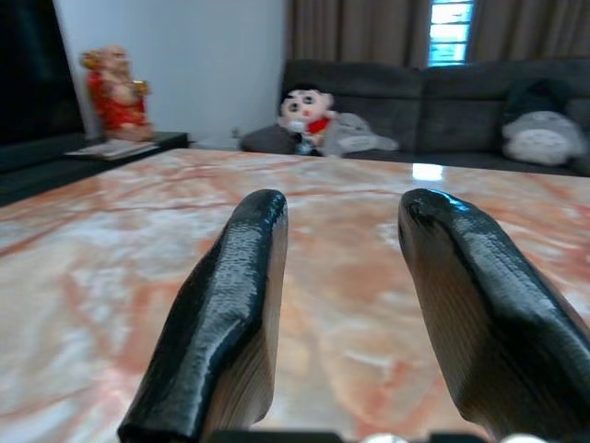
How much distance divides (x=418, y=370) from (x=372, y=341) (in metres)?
0.04

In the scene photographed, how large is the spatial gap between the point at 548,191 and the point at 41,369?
0.66 metres

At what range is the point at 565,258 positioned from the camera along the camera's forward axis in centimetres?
37.9

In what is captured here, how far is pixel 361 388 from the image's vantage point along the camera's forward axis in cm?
23.3

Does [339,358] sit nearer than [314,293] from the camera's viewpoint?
Yes

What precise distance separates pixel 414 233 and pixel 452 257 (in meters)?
0.02

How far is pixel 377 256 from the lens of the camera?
386 mm

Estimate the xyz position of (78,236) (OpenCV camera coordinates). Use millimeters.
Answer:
(-252, 26, 434)

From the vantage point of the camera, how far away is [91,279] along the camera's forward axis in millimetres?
350

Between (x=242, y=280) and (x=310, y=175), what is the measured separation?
0.60 m

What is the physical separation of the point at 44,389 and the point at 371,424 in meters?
0.20

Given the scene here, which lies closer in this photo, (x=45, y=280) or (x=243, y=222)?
(x=243, y=222)

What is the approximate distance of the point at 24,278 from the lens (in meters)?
0.35

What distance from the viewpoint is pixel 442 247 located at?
7.3 centimetres

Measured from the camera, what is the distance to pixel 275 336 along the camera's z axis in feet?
0.23

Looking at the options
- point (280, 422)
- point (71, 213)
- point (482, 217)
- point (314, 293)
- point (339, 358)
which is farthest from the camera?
point (71, 213)

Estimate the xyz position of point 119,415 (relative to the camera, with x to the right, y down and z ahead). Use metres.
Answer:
(-0.102, 0.116, 0.215)

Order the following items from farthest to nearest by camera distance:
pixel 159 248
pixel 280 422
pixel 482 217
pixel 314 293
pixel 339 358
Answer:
pixel 159 248
pixel 314 293
pixel 339 358
pixel 280 422
pixel 482 217

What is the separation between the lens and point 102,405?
22.2cm

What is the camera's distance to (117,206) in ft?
1.72

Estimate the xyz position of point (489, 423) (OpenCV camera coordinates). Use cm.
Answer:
(3.4, 3.7, 6.6)

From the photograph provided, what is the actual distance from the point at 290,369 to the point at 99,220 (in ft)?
1.16

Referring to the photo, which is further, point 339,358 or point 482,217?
point 339,358
